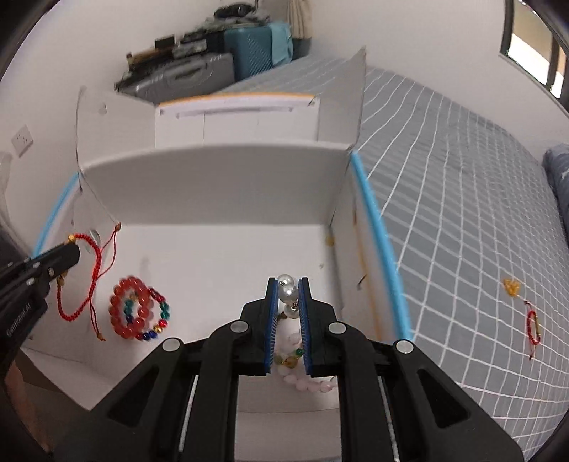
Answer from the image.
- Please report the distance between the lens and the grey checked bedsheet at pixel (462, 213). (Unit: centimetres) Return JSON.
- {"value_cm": 32.6}
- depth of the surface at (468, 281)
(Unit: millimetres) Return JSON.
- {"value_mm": 236}
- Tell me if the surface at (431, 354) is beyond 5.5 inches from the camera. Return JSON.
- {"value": true}
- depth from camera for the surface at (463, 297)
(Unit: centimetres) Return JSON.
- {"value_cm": 22.1}
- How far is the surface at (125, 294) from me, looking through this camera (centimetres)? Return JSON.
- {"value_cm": 20.5}
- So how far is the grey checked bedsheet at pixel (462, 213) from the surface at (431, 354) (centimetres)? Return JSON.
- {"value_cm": 28.5}
